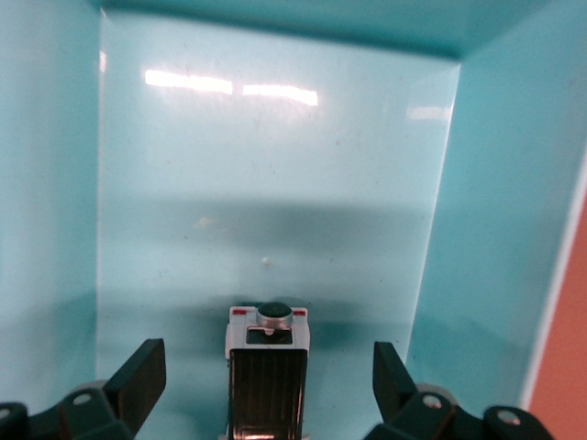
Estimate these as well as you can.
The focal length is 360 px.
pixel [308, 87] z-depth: 8.5 inches.
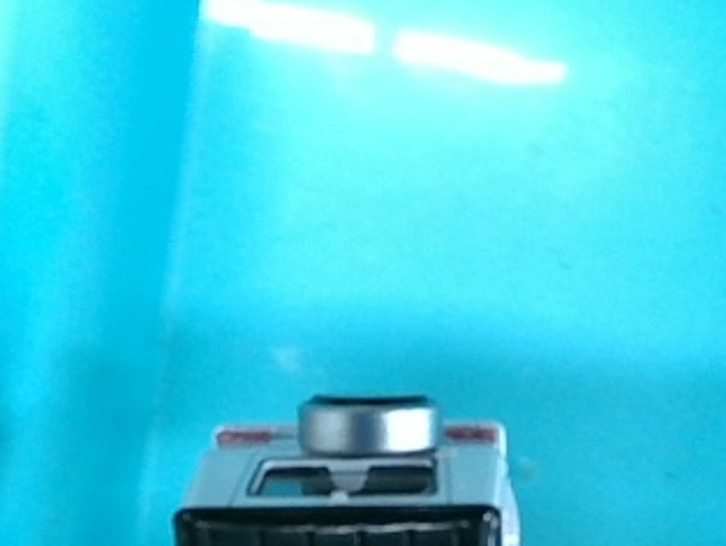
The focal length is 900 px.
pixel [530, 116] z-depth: 9.7 inches.
